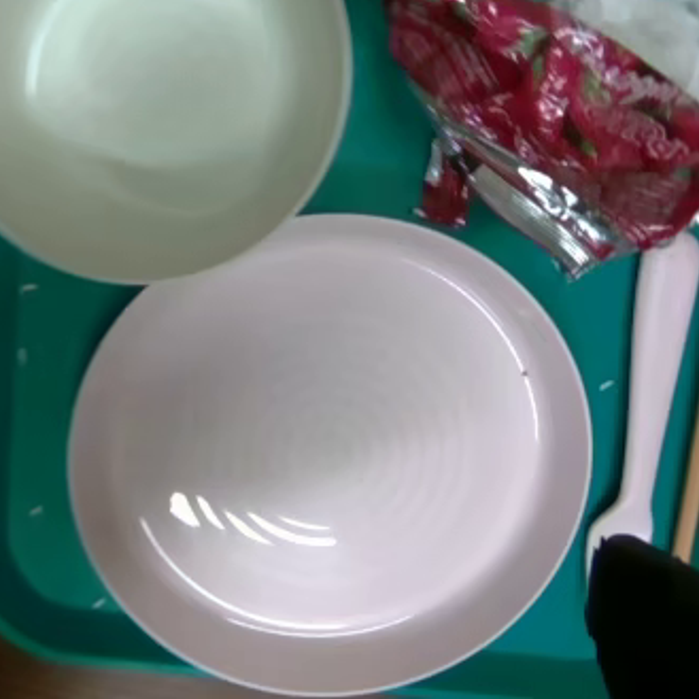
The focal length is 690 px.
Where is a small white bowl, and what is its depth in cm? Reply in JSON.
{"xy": [137, 54], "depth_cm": 22.9}
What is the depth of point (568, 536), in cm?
25.2
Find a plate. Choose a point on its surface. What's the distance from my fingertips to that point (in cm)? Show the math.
Where the fingertips would meet: at (256, 562), depth ≈ 9.5 cm
Plate: at (330, 455), depth ≈ 26.4 cm
Forward = object depth - fingertip depth = 26.4 - 9.5 = 16.9 cm
Right of the fingertips ≈ 2.7 cm
Down from the fingertips ≈ 1.9 cm
Distance = √(forward² + right² + down²) = √(16.9² + 2.7² + 1.9²) = 17.2 cm
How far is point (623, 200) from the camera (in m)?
0.172
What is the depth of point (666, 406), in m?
0.255
